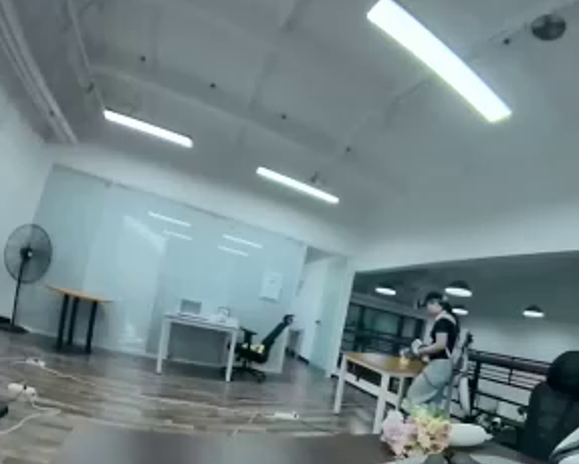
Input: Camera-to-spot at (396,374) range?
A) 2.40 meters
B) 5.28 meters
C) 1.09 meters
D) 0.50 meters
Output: A
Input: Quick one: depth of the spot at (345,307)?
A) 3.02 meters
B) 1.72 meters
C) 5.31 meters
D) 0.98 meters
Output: C
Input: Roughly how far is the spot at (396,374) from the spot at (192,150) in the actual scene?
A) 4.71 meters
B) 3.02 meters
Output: A
